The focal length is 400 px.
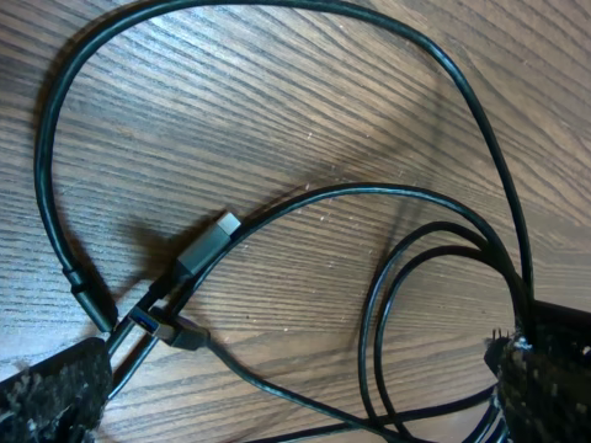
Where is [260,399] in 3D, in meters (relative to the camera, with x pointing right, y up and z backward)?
(-0.020, -0.101, -0.226)

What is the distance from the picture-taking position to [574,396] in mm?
68

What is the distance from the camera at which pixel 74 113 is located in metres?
0.13

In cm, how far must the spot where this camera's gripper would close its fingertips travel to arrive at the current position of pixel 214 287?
9.2

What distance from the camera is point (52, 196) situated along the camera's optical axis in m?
0.13

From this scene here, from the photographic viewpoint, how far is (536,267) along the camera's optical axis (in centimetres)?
31.2

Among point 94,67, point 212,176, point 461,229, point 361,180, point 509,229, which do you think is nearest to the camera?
point 94,67

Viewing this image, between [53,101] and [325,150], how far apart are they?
0.330 feet

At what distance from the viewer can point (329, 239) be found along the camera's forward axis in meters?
0.20

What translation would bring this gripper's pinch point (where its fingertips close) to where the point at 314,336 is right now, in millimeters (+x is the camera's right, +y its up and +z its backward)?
(8, -31, -128)

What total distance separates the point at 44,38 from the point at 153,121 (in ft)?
0.12

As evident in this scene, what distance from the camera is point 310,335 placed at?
223 millimetres

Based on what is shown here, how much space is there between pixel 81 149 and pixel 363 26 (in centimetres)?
11.3

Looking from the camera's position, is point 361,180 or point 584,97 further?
point 584,97

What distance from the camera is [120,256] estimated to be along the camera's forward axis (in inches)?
6.04

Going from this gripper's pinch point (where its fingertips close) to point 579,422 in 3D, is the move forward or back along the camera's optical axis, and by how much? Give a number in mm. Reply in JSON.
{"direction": "back", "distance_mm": 28}

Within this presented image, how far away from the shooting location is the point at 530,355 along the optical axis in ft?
0.27

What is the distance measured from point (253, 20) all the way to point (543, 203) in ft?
0.79

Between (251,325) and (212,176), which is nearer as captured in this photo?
(212,176)

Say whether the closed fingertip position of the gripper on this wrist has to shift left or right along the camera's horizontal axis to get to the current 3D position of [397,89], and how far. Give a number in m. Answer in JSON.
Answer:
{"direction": "right", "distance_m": 0.043}

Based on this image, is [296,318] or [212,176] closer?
[212,176]

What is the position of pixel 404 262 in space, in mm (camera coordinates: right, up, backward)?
(64, -24, -233)

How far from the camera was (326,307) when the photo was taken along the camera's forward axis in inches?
8.59

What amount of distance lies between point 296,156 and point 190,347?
0.10 meters

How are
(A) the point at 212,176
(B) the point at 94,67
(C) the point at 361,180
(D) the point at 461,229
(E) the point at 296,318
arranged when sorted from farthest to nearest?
(D) the point at 461,229
(E) the point at 296,318
(C) the point at 361,180
(A) the point at 212,176
(B) the point at 94,67

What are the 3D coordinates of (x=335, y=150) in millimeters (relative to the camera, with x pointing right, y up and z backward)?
(18, 31, -176)

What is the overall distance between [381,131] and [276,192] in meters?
0.06
